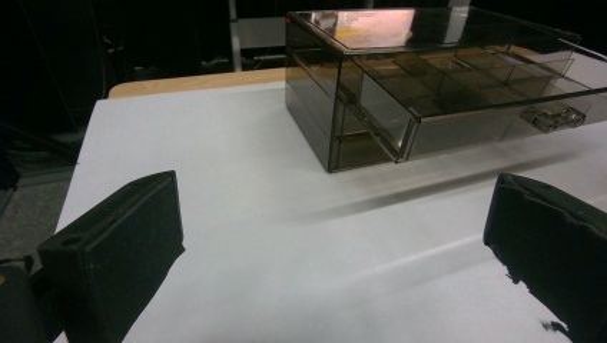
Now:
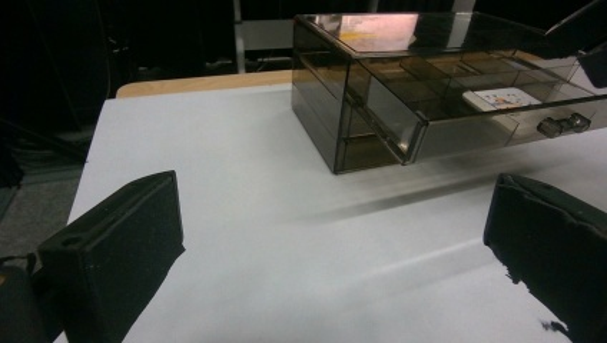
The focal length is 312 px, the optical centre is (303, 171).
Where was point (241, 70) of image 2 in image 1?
[237, 69]
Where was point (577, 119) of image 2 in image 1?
[572, 113]
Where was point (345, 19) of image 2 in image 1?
[341, 15]
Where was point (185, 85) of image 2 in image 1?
[179, 84]
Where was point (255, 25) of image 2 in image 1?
[251, 22]
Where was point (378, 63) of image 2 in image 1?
[372, 60]
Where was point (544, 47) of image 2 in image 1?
[539, 42]
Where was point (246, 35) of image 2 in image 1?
[242, 33]
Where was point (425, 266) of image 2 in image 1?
[421, 265]
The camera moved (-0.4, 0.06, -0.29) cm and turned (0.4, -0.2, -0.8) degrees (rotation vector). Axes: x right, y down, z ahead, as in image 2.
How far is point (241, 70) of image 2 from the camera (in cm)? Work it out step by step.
Match in image 1: (237, 69)
Lens distortion: small
Without the rotation = (237, 69) rotated by (-0.4, 0.2, 0.8) degrees = (240, 71)
Disparity in x = 240 - 241 = -1 px, too small to triangulate
Depth by eye: about 170.4 cm
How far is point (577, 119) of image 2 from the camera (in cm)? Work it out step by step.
Match in image 1: (572, 113)
Lens distortion: small
Without the rotation = (572, 113) rotated by (-0.4, 0.2, 0.8) degrees = (574, 119)
Disparity in x = 574 - 577 = -3 px, too small to triangulate
Depth by eye: about 20.7 cm
